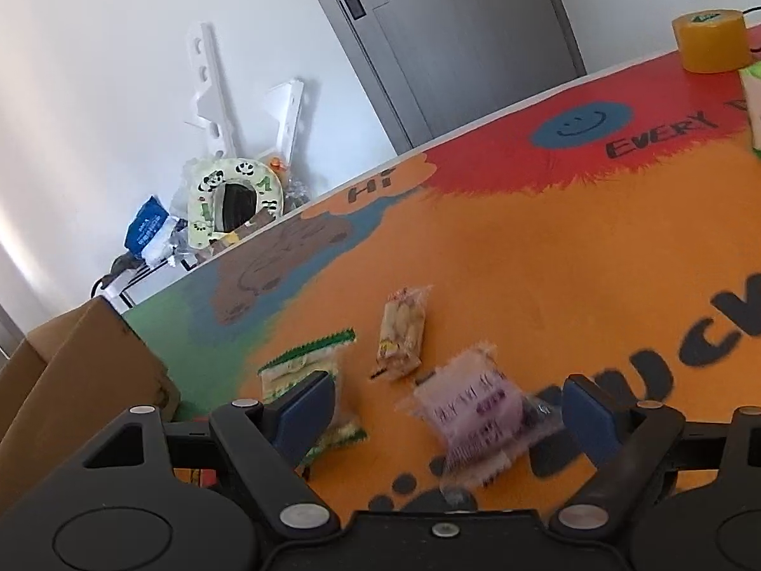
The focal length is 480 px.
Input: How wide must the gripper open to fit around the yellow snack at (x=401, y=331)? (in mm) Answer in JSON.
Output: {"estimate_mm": 23}
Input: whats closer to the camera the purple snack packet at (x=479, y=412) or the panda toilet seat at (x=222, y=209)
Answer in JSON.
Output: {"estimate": "purple snack packet"}
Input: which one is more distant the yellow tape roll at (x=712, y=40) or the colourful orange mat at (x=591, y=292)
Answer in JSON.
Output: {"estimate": "yellow tape roll"}
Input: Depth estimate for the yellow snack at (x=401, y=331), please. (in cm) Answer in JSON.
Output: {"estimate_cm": 24.0}
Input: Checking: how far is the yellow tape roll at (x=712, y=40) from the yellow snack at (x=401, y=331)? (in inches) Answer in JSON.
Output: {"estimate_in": 15.3}
